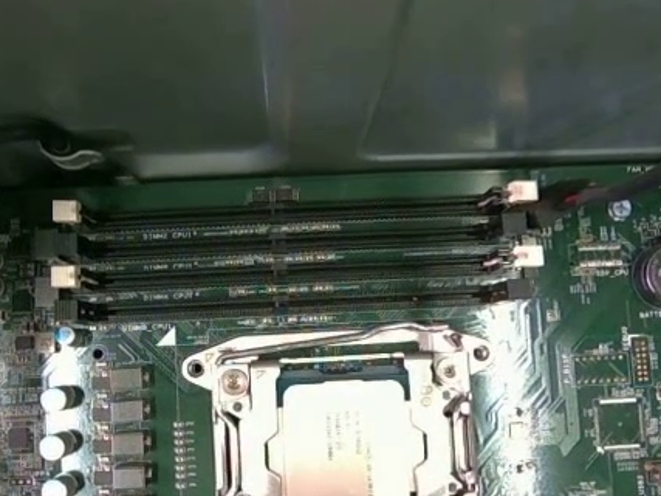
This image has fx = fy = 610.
1. In this image, which is closer: the cpu cover located at (448, 445) or the spot at pixel (330, 73)?
The spot at pixel (330, 73)
2. What is the depth separation between the spot at pixel (304, 76) and the spot at pixel (454, 196), the farther of the two? (Unit: millimeters) Roughly is fine. Write numbers in words.
Sixty-one millimetres
3. In this image, which is closer: the spot at pixel (113, 65) or the spot at pixel (646, 378)?
The spot at pixel (113, 65)
4. camera to the spot at pixel (458, 41) longer than camera to the spot at pixel (158, 267)?
No
